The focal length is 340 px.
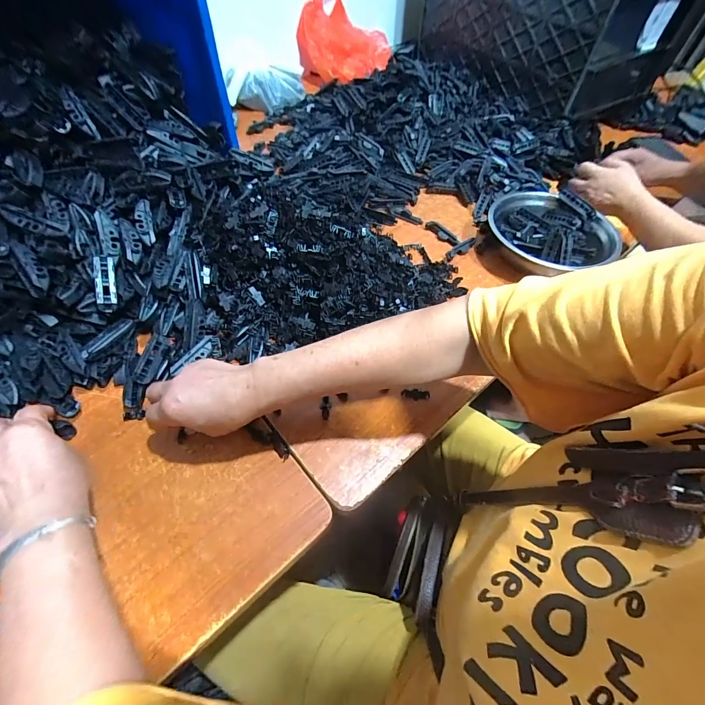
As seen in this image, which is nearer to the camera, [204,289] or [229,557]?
[229,557]

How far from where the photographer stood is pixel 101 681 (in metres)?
0.207

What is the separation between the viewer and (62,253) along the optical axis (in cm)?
40.8

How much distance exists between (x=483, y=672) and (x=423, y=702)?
20.1cm

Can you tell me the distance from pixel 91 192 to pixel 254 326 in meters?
0.280

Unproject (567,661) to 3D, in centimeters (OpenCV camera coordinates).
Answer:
(11.6, 16.8, 18.6)

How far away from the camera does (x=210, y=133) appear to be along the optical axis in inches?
22.39

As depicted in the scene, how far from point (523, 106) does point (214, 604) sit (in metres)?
1.220

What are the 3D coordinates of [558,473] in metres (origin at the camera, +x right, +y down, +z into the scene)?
(0.170, 0.100, 0.284)

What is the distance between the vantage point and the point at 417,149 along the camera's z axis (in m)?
0.762

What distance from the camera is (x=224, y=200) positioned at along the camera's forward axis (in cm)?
49.2

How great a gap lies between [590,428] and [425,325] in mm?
148

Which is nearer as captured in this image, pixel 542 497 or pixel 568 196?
pixel 542 497

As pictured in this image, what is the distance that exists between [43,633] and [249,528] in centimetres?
15.9

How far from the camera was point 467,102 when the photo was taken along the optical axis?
0.956 metres

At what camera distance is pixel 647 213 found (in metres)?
0.596

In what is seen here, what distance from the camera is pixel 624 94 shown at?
922 millimetres

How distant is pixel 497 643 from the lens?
0.215 m

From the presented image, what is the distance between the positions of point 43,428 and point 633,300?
0.478 metres

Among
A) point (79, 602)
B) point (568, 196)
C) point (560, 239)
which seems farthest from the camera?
point (568, 196)

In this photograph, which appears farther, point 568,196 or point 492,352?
point 568,196

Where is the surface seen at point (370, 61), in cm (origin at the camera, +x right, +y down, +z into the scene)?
(5.4, -90.4, 106.7)

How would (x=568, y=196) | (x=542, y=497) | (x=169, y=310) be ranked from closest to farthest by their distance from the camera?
(x=542, y=497) → (x=169, y=310) → (x=568, y=196)
